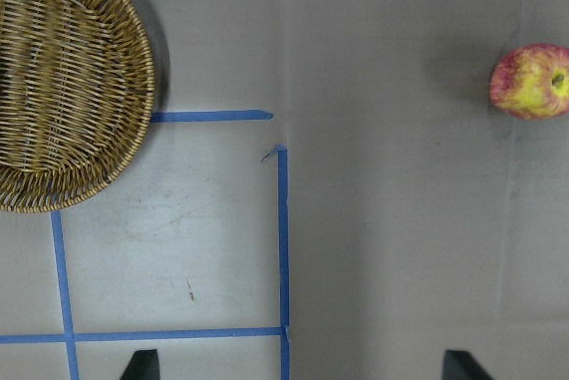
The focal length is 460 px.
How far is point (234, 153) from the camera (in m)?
0.47
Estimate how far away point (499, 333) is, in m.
0.51
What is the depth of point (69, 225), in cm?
48.0
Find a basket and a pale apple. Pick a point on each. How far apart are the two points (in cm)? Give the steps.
Basket: pixel (82, 122), depth ≈ 45.5 cm
Pale apple: pixel (530, 81), depth ≈ 40.5 cm
Gap in the image plane ≈ 41.3 cm
Depth gap = 45.5 - 40.5 = 5.0 cm
Straight-line distance = √(gap in the image plane² + depth gap²) = √(41.3² + 5.0²) = 41.6 cm
